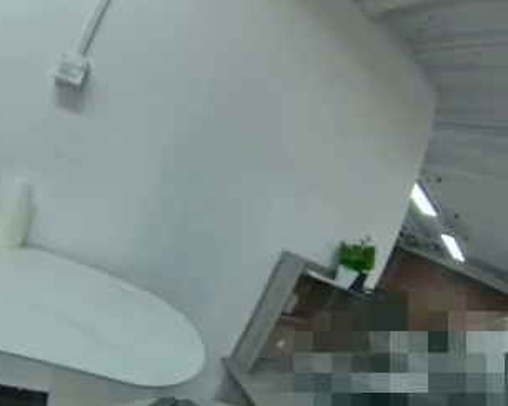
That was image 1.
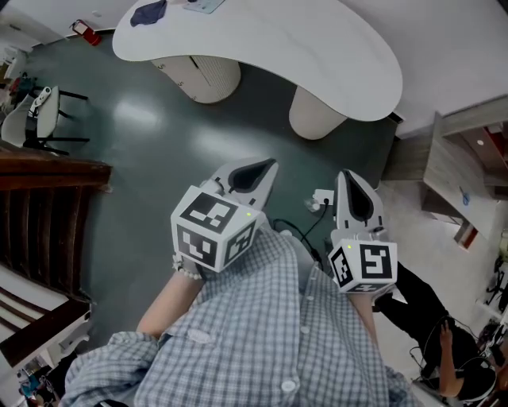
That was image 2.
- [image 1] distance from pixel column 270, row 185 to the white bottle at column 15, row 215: 92.6 cm
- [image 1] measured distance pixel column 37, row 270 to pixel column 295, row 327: 121.6 cm
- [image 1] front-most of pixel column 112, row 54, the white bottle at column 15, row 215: The white bottle at column 15, row 215
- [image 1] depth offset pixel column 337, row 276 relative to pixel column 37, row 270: 80.4 cm
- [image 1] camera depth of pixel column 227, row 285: 102.0 cm
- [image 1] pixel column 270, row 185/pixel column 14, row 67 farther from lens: Pixel column 270, row 185
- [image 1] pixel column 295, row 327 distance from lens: 125.5 cm
